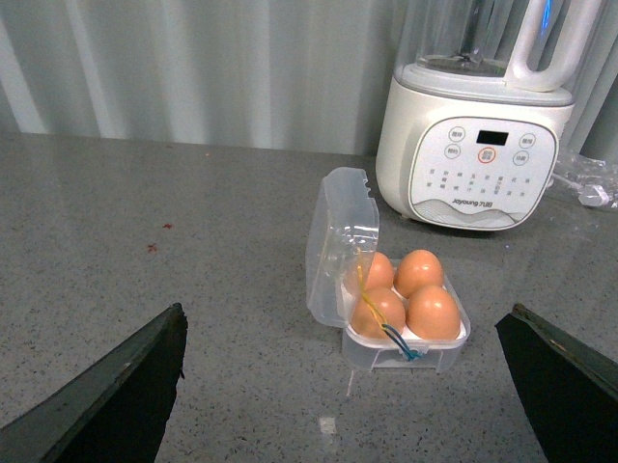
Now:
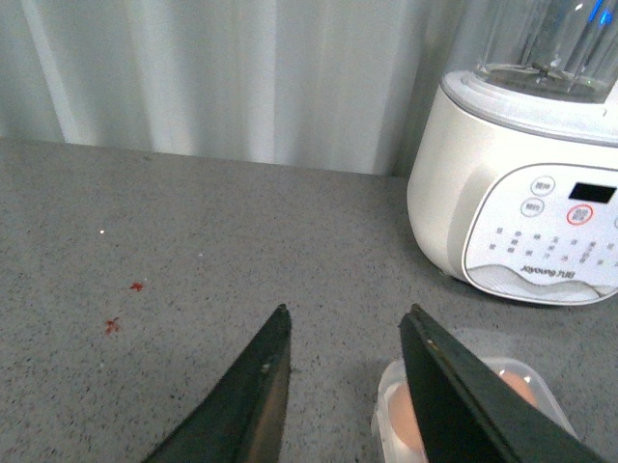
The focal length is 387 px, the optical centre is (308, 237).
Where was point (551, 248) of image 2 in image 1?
[471, 183]
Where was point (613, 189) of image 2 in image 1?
[506, 134]
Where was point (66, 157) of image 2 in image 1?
[103, 147]
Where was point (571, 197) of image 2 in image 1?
[478, 141]
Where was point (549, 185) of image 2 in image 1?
[461, 133]
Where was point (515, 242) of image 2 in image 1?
[444, 180]
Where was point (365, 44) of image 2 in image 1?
[341, 46]
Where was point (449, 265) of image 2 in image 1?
[403, 206]
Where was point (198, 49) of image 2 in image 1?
[208, 56]
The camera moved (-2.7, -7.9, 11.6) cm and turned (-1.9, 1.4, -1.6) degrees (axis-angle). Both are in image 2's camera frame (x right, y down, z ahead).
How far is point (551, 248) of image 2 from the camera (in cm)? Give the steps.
Same point in image 1: (471, 183)
Lens distortion: small
Without the rotation = (471, 183) rotated by (1.9, -1.4, 1.6) degrees = (462, 175)
Disparity in x = 462 - 551 = -89 px
Pixels from centre = 462 - 308 = 154 px
Depth = (focal length * move right - pixels from centre * move ahead) / disparity = (387 * (-2.7) - 154 * 11.6) / (-89) = (-1044.9 - 1786.4) / (-89) = -2831.3 / (-89) = 31.8 cm
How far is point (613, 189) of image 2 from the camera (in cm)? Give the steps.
Same point in image 1: (506, 134)
Lens distortion: small
Without the rotation = (506, 134) rotated by (1.9, -1.4, 1.6) degrees = (499, 127)
Disparity in x = 499 - 613 = -114 px
Pixels from centre = 499 - 308 = 191 px
Depth = (focal length * move right - pixels from centre * move ahead) / disparity = (387 * (-2.7) - 191 * 11.6) / (-114) = (-1044.9 - 2215.6) / (-114) = -3260.5 / (-114) = 28.6 cm
